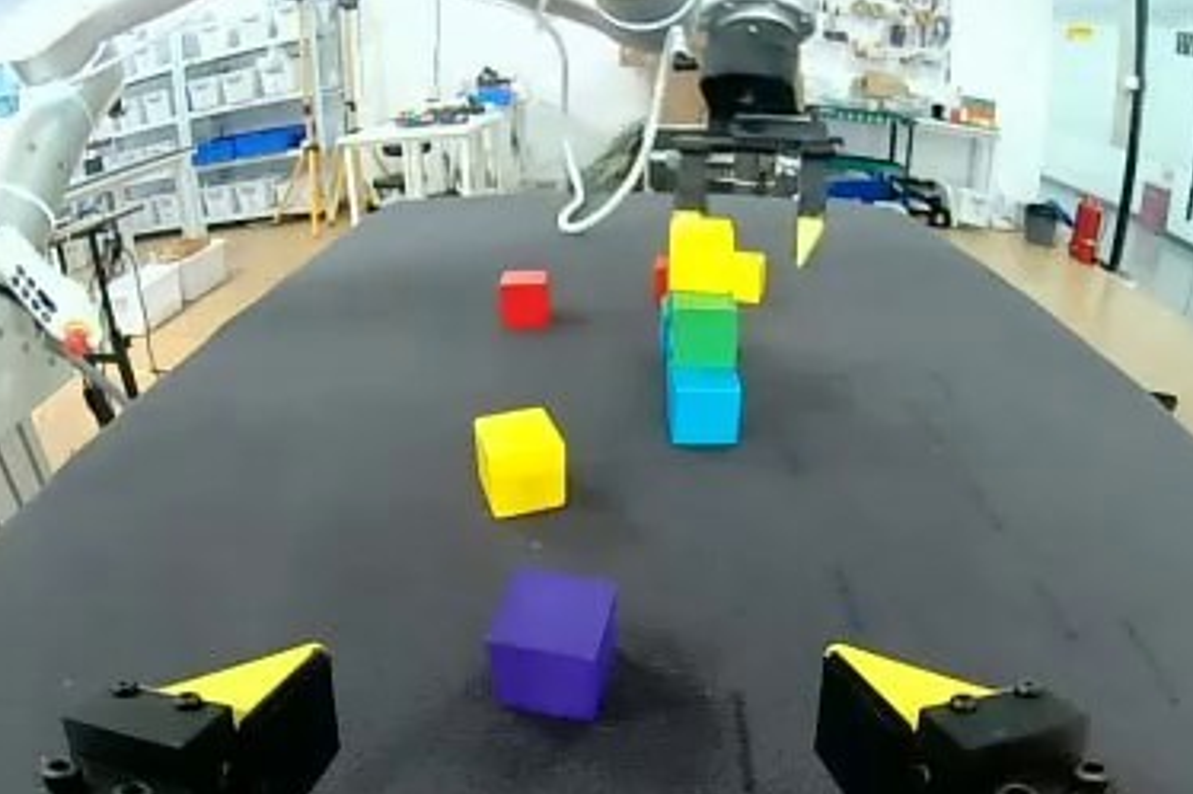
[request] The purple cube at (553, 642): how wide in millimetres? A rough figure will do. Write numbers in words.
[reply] thirty-three millimetres
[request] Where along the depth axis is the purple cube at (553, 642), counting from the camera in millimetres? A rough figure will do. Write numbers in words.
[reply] one hundred sixty-eight millimetres
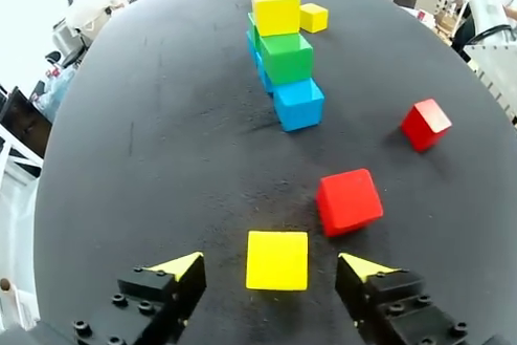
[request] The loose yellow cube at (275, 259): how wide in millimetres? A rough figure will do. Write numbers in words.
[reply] thirty-one millimetres
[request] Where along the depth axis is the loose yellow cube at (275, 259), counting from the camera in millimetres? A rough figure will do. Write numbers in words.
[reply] one hundred six millimetres
